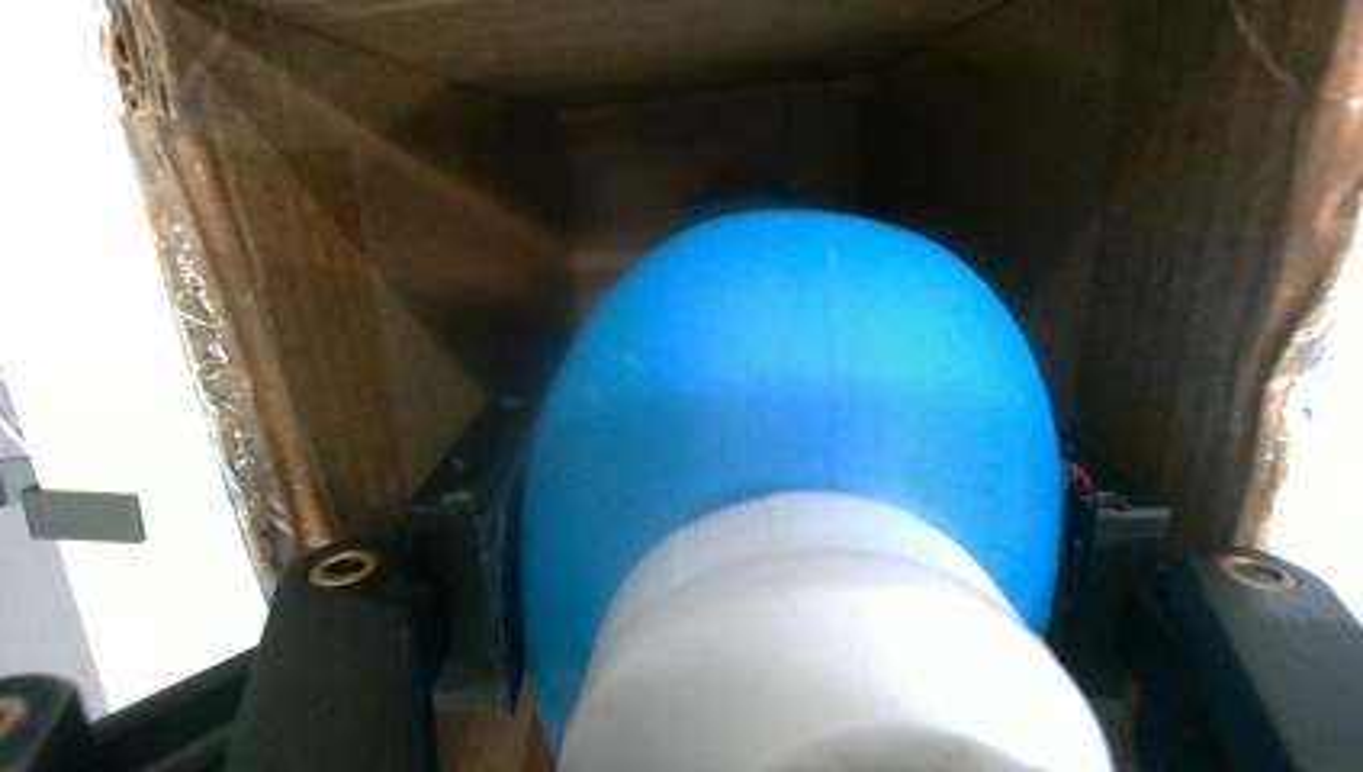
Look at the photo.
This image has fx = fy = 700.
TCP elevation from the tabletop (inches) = 5.0
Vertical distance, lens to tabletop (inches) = 9.2
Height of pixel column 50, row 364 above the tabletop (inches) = 0.0
